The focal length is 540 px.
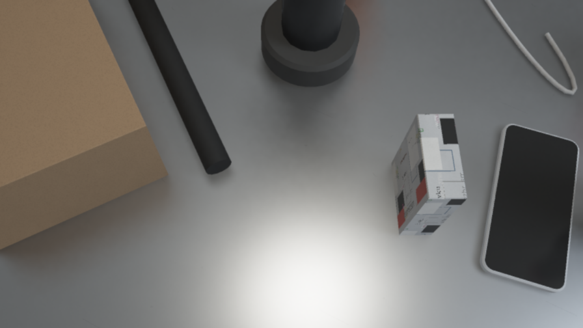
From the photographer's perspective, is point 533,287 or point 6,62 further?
point 533,287

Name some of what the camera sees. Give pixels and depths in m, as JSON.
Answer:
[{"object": "box", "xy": [427, 175], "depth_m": 0.401}, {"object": "phone", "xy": [531, 209], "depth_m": 0.489}]

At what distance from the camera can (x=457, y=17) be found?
58.2 cm

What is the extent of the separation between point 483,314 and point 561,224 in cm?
11.0

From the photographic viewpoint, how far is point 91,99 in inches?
16.29

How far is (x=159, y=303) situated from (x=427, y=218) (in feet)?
0.765

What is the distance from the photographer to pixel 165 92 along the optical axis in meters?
0.533

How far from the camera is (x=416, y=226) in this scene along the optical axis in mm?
457

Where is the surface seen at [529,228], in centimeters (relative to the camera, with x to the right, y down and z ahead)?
(21.2, 5.7, 48.2)

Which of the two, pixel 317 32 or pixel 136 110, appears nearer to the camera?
pixel 136 110

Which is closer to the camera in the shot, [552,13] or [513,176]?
[513,176]

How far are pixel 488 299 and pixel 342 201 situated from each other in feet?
0.493

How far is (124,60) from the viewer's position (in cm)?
54.5

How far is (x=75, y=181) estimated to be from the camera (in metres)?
0.428

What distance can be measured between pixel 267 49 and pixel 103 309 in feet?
0.903

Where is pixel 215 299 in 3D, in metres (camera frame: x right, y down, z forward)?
(-0.064, 0.114, 0.455)

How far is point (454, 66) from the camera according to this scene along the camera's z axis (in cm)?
55.7

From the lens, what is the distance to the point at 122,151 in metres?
0.422
